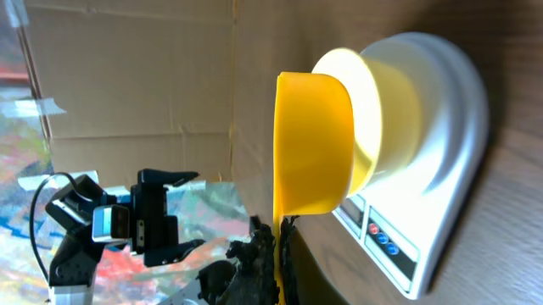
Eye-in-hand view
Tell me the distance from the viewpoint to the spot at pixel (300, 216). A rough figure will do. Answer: 20 in
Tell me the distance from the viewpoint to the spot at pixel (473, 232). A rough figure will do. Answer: 8 in
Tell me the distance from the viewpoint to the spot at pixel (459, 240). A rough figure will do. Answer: 8 in
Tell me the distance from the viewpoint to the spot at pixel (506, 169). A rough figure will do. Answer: 7 in
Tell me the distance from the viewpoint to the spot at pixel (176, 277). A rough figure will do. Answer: 49 in
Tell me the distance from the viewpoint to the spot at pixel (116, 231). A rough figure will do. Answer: 13 in
